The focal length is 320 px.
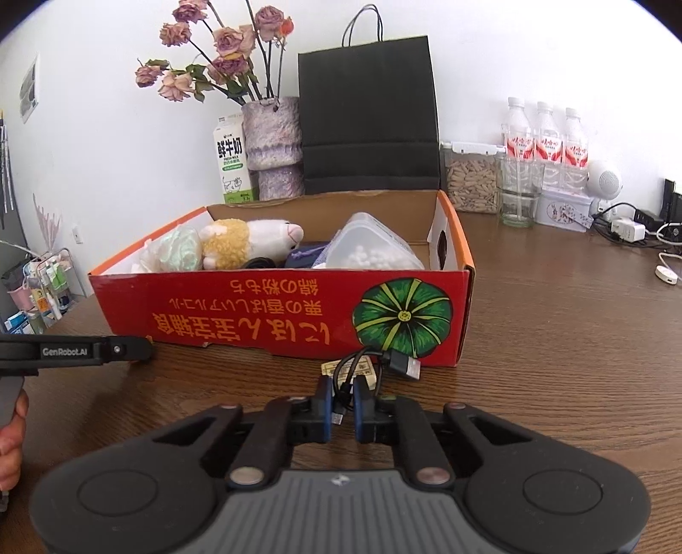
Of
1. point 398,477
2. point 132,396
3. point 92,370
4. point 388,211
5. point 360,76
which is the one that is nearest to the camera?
point 398,477

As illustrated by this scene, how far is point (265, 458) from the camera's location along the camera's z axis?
62 millimetres

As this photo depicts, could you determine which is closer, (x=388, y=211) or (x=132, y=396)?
(x=132, y=396)

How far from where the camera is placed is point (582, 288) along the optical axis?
0.265m

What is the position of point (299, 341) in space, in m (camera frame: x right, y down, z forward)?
(-0.028, 0.022, 0.209)

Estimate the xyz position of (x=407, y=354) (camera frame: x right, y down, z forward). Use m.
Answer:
(0.041, 0.029, 0.195)

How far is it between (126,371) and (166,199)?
835 millimetres

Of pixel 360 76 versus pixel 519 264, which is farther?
pixel 360 76

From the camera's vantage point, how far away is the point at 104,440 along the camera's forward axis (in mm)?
157

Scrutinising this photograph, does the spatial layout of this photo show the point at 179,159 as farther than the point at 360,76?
Yes

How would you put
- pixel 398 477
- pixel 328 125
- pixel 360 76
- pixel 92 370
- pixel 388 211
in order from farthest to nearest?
pixel 328 125 → pixel 360 76 → pixel 388 211 → pixel 92 370 → pixel 398 477

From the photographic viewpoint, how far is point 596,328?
0.209 meters

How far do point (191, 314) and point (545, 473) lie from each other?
0.231 m

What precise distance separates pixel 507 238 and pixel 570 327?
0.221m

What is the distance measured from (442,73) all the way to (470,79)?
2.24 inches

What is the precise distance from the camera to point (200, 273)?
0.635ft

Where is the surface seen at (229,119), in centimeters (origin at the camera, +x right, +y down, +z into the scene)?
(-25.0, -42.1, 58.4)

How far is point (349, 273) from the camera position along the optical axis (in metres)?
0.172

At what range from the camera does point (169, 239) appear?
26.5 centimetres

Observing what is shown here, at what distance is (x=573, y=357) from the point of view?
186 mm

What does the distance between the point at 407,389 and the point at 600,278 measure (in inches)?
11.51

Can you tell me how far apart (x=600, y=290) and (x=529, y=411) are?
0.210 meters

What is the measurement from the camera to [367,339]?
7.69 inches
